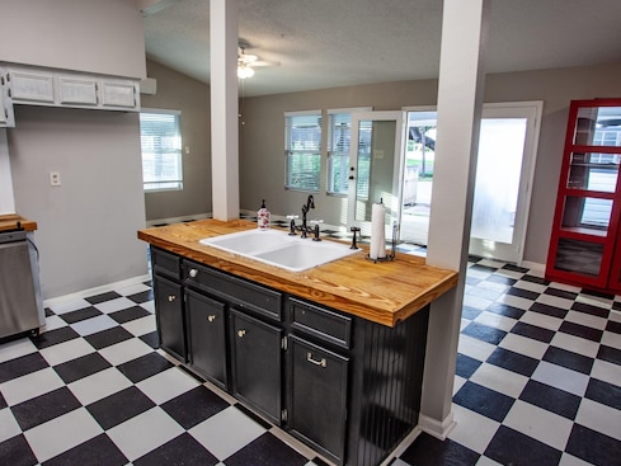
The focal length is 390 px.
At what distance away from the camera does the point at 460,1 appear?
1.60 m

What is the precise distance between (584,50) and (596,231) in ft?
5.89

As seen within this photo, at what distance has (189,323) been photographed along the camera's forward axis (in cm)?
232

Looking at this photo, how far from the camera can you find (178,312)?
240 cm

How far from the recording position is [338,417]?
5.36 feet

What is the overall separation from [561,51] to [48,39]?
14.6 feet

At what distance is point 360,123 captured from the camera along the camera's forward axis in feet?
19.1

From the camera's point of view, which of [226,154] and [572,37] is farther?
[572,37]

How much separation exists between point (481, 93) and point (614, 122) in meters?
3.07

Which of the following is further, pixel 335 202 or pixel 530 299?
pixel 335 202

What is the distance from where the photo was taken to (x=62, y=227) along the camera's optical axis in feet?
10.9

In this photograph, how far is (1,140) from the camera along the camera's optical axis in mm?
2878

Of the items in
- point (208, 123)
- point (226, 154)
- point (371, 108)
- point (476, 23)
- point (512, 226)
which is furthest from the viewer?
point (208, 123)

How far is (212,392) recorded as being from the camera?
227 cm

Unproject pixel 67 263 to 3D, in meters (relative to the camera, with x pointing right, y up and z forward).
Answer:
(-2.15, -0.27, 3.41)

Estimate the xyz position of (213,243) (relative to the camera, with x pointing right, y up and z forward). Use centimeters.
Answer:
(-57, -6, 226)

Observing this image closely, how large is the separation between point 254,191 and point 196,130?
61.9 inches

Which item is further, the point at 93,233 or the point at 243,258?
the point at 93,233

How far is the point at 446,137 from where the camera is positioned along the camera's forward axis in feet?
5.64

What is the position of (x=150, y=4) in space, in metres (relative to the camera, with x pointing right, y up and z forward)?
(-1.36, 1.94, 3.25)

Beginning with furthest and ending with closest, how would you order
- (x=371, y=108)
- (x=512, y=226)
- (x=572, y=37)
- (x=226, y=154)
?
(x=371, y=108) > (x=512, y=226) > (x=572, y=37) > (x=226, y=154)

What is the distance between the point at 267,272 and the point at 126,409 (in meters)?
1.18

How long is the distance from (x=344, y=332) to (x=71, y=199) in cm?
296
